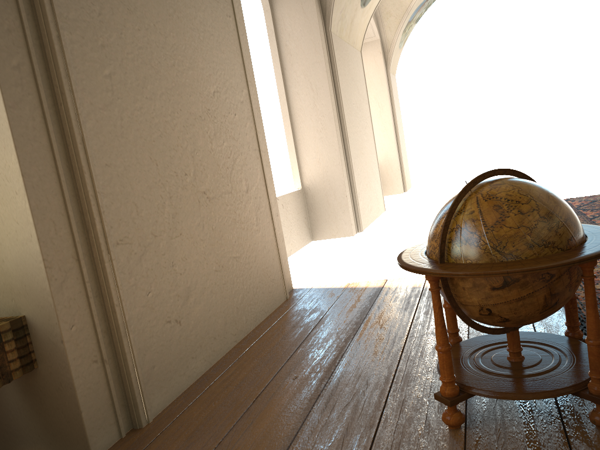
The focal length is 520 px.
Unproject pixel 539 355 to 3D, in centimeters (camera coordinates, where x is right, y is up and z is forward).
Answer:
(151, -76, 327)

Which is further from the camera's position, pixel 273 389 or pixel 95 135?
pixel 273 389

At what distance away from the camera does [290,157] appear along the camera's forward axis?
35.3 ft

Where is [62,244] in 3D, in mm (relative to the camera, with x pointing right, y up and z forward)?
(-1546, -60, 3389)

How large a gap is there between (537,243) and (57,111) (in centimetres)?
309

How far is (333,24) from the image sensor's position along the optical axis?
35.2 feet

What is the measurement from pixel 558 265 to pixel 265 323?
3.73 metres

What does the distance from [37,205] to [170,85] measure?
1904 millimetres

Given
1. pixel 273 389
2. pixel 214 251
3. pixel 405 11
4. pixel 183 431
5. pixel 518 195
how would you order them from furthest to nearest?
pixel 405 11, pixel 214 251, pixel 273 389, pixel 183 431, pixel 518 195

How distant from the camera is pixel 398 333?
4763 millimetres

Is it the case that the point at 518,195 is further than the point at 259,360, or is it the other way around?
the point at 259,360

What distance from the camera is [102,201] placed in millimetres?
3662

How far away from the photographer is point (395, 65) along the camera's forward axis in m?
18.8

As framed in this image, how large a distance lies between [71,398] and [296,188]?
788 centimetres

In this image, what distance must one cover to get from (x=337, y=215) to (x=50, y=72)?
7.76m

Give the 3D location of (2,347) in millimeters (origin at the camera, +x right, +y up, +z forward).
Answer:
(-1821, -687, 3176)

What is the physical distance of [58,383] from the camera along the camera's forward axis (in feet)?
11.1

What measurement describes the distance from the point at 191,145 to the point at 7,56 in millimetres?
1903

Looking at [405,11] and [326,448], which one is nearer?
[326,448]

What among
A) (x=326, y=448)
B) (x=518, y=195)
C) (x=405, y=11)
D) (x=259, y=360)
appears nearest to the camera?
(x=518, y=195)

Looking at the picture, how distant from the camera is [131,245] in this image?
3.90 m

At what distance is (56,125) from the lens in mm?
3459

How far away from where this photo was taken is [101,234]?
3.61 metres
